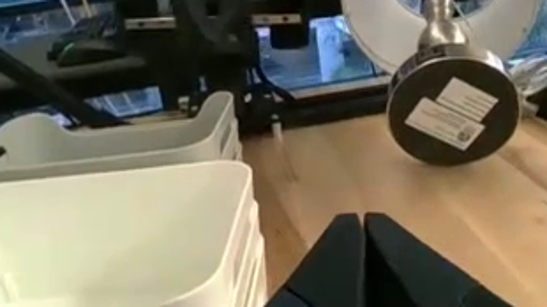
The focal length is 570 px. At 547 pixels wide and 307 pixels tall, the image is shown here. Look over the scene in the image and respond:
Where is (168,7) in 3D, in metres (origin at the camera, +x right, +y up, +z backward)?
(-0.104, 0.146, -0.578)

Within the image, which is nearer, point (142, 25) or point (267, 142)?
point (142, 25)

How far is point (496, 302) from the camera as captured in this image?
6.8 cm

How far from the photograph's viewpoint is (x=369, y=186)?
562 millimetres

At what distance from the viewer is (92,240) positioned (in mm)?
361

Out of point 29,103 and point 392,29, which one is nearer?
point 392,29

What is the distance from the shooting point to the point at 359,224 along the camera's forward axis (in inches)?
3.91

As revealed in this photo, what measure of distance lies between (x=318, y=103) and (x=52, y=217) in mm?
486

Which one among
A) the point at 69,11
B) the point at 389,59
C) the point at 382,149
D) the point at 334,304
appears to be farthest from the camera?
the point at 69,11

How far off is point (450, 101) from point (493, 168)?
0.087m

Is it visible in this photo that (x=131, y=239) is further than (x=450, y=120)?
No

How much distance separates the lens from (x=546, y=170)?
0.534 m

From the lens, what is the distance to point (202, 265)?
0.358 m

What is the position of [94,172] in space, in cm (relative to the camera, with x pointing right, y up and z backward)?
(-11.4, -1.2, -37.5)

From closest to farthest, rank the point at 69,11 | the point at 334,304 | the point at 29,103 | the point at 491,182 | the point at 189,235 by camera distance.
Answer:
1. the point at 334,304
2. the point at 189,235
3. the point at 491,182
4. the point at 29,103
5. the point at 69,11

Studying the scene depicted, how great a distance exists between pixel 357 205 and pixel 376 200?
0.020 meters

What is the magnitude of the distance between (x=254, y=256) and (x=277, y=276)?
5.00 inches

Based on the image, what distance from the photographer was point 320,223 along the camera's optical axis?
0.506m

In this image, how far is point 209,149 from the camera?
374mm

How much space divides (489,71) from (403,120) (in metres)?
0.092

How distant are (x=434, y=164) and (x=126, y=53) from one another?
67.2 centimetres

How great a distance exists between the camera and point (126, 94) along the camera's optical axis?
1.052 m

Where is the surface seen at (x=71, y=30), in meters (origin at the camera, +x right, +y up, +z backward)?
(-0.446, 0.273, -1.296)
